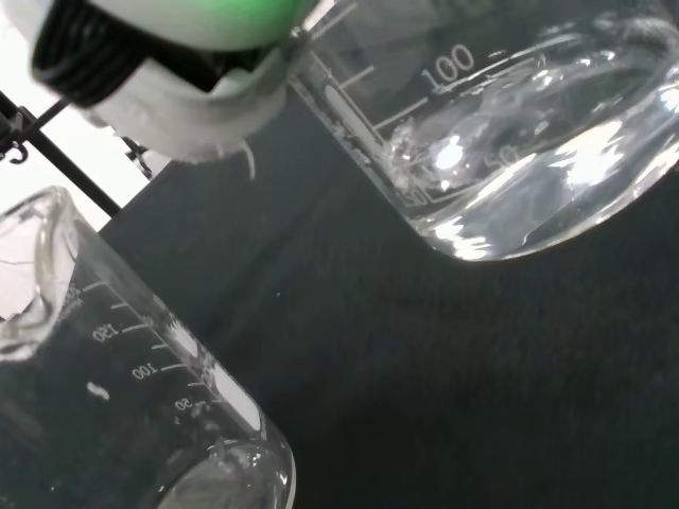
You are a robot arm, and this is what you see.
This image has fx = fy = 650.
Depth check: is the surface at x=162, y=245 in front of the surface at x=145, y=305 from the camera's point of view? Yes or no?
no
Depth check: is the surface at x=116, y=439 in front of the surface at x=302, y=323 from the camera's point of view? Yes or no?
yes
Depth check: is the surface at x=629, y=441 in front of the surface at x=328, y=341 from the camera's point of view? Yes or no?
yes
